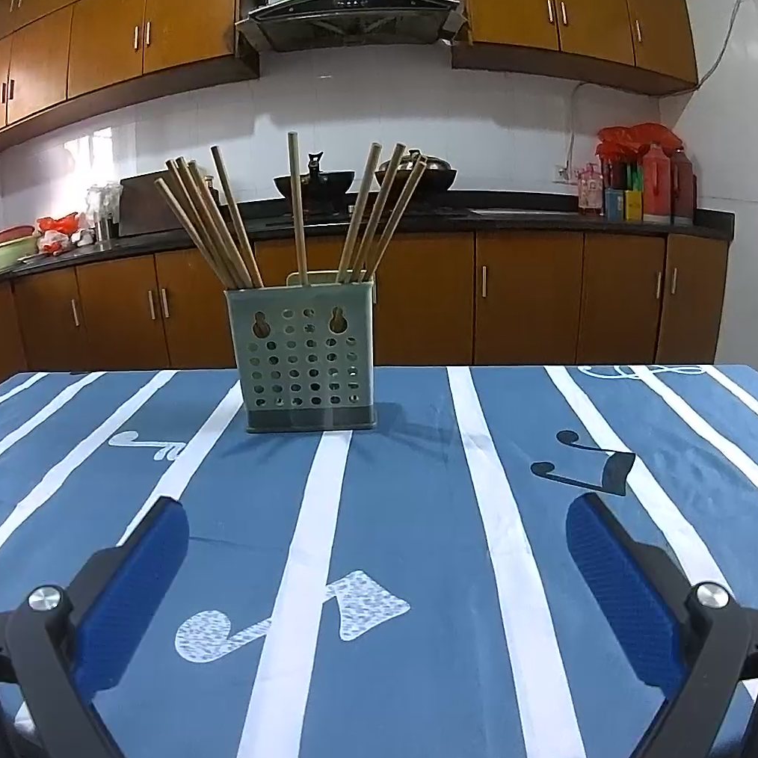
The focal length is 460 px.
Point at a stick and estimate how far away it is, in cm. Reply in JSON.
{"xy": [344, 259], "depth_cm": 37.5}
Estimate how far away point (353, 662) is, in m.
0.205
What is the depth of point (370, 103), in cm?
181.9
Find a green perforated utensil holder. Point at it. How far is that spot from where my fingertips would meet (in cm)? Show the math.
Where the fingertips would meet: pixel (382, 500), depth ≈ 12.9 cm
Green perforated utensil holder: pixel (303, 343), depth ≈ 41.2 cm
Ahead = object depth - fingertip depth = 41.2 - 12.9 = 28.3 cm
Right of the fingertips ≈ -6.9 cm
Down from the fingertips ≈ -6.4 cm
Distance = √(ahead² + right² + down²) = √(28.3² + (-6.9)² + (-6.4)²) = 29.8 cm
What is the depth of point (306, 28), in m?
1.455
